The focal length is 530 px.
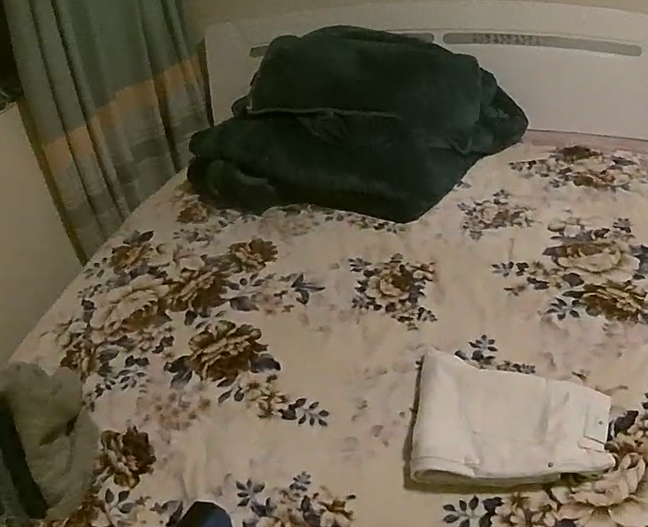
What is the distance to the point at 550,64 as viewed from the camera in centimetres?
152.0

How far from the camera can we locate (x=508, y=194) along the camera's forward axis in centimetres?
128.2

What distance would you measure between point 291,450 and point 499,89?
132.7 centimetres

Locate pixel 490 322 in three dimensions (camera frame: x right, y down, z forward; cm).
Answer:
(29.8, 10.4, 90.6)

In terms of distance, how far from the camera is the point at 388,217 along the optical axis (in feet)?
4.085

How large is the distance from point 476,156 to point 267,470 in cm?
108.0

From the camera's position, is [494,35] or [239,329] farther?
[494,35]

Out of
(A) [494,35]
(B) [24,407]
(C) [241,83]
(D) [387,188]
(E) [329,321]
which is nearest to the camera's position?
(B) [24,407]

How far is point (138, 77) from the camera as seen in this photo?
5.414 ft

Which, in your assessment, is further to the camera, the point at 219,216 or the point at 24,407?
the point at 219,216

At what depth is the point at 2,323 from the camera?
1.305 meters

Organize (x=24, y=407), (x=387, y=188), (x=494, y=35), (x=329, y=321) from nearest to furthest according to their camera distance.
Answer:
(x=24, y=407) → (x=329, y=321) → (x=387, y=188) → (x=494, y=35)

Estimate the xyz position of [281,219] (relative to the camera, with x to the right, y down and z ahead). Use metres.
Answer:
(-0.107, -0.109, 1.307)

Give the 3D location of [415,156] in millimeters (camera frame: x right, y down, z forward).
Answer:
(222, -276, 1305)

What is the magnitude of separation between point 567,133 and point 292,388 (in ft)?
4.230

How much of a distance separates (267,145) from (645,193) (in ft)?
3.276

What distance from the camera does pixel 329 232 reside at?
1228mm

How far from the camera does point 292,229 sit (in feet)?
4.141

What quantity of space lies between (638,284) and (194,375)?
879 millimetres

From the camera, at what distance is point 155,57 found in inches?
66.96

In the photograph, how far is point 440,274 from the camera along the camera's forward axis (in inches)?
41.16

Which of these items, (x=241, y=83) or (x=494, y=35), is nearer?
(x=494, y=35)

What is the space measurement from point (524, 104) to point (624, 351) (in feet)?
3.528
